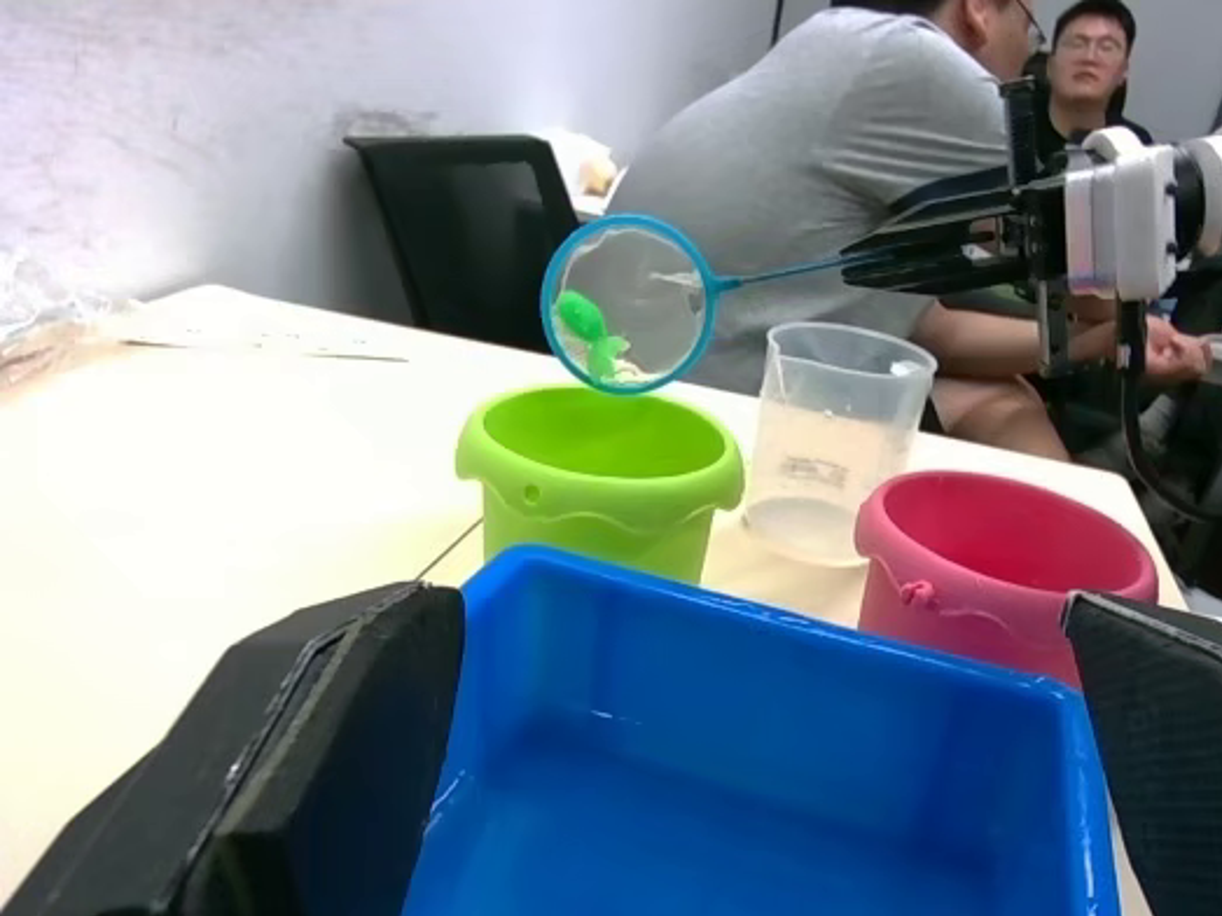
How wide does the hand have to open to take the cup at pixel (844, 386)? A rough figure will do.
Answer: To grasp the cup at pixel (844, 386), the gripper must open about 3 in.
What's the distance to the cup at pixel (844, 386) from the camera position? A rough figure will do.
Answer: The range from the camera to the cup at pixel (844, 386) is 19 in.
